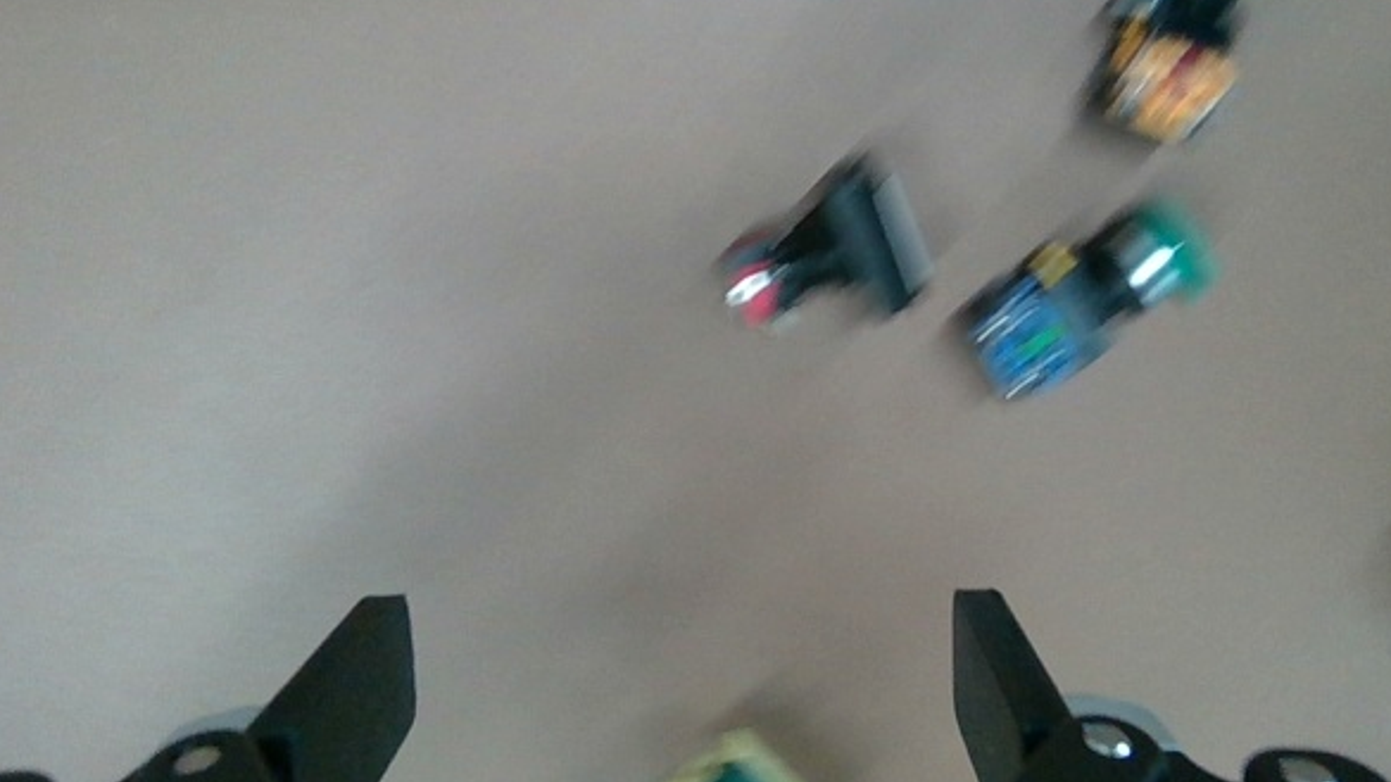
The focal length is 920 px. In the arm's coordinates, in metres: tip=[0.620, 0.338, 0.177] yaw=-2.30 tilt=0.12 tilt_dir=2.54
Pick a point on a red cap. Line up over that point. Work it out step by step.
Red cap: pixel (757, 293)
Going straight down, the gripper lands at: (702, 322)
Error right in the image: about 0.019 m
Error up in the image: about 0.014 m
Image right, in the arm's axes = (cos(yaw), sin(yaw)) = (cos(-2.30), sin(-2.30)) = (-0.666, -0.746)
Image up, in the arm's axes = (-sin(yaw), cos(yaw)) = (0.746, -0.666)
Move = error right * image right + error up * image up = 0.019 * (-0.666, -0.746) + 0.014 * (0.746, -0.666) = (-0.002, -0.023) m
Goal = tip + move = (0.620, 0.338) + (-0.002, -0.023) = (0.618, 0.315) m
Distance to move = sqrt((-0.002)^2 + (-0.023)^2) = 0.023 m
Lined up already (within 0.02 m)? 0.023 >= 0.02, so no
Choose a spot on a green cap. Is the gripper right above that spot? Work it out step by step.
Green cap: pixel (1182, 253)
Going straight down, the gripper lands at: (702, 322)
Error right in the image: about 0.163 m
Error up in the image: about 0.028 m
Image right, in the arm's axes = (cos(yaw), sin(yaw)) = (cos(-2.30), sin(-2.30)) = (-0.666, -0.746)
Image up, in the arm's axes = (-sin(yaw), cos(yaw)) = (0.746, -0.666)
Move = error right * image right + error up * image up = 0.163 * (-0.666, -0.746) + 0.028 * (0.746, -0.666) = (-0.088, -0.140) m
Goal = tip + move = (0.620, 0.338) + (-0.088, -0.140) = (0.532, 0.198) m
Distance to move = sqrt((-0.088)^2 + (-0.140)^2) = 0.165 m
Lined up (within 0.02 m)? 0.165 >= 0.02, so no
